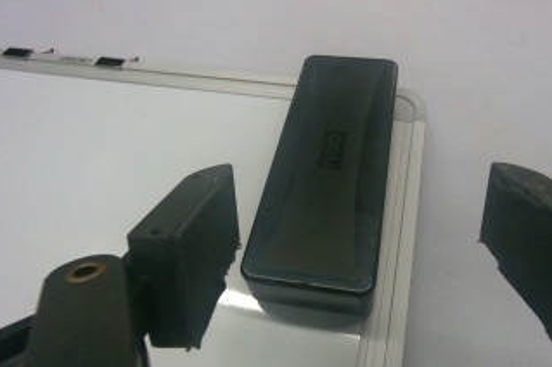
[request] Not the length, the width: how wide is the black board eraser seen at x=312, y=251?
[reply] 4.8 cm
[request] Looking at this photo, what's the depth of the black board eraser seen at x=312, y=251?
[reply] 13.8 cm
